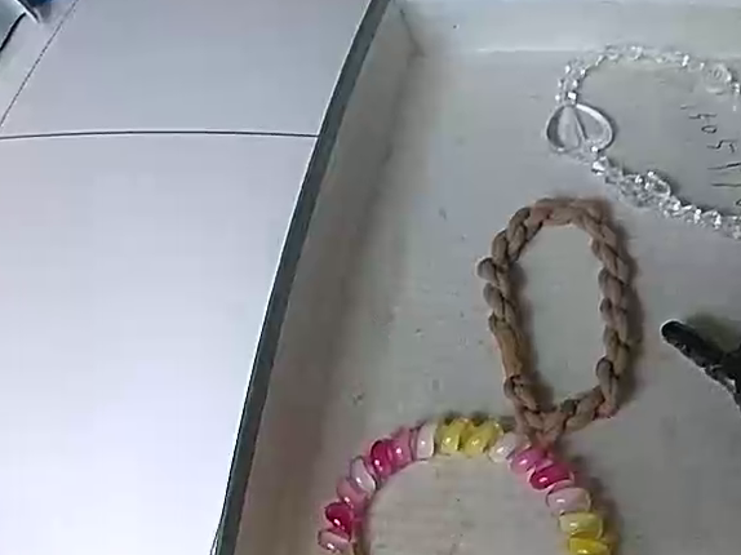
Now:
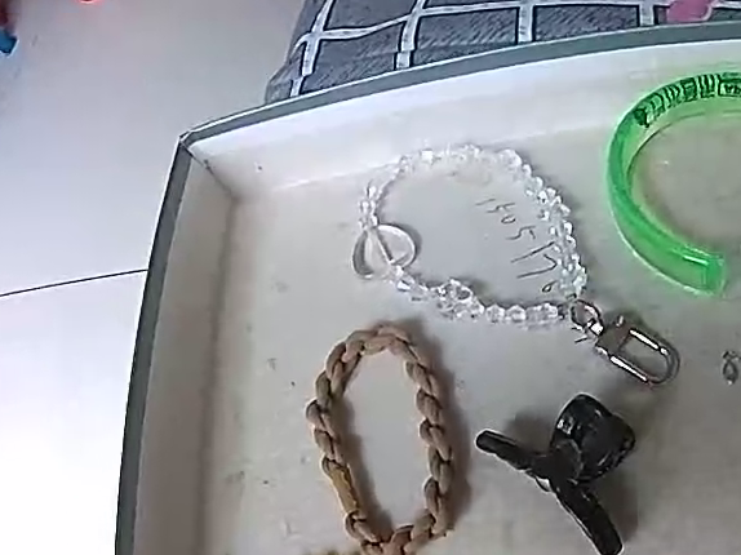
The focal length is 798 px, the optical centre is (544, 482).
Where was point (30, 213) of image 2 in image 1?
[125, 58]
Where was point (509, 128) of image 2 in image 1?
[720, 44]
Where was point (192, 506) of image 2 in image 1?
[334, 340]
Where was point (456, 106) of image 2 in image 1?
[670, 10]
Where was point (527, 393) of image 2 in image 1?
[711, 295]
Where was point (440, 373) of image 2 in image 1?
[626, 258]
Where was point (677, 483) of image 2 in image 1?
out of view
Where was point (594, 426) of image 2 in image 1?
out of view
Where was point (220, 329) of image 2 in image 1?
[389, 171]
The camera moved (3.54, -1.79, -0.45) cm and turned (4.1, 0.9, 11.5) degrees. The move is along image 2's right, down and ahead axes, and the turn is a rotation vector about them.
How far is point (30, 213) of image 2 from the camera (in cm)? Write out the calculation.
Same point in image 1: (125, 58)
Lens distortion: too large to triangulate
Depth by eye ≈ 103.5 cm
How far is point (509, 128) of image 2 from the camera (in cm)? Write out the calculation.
Same point in image 1: (720, 44)
Lens distortion: too large to triangulate
Depth by eye ≈ 23.1 cm
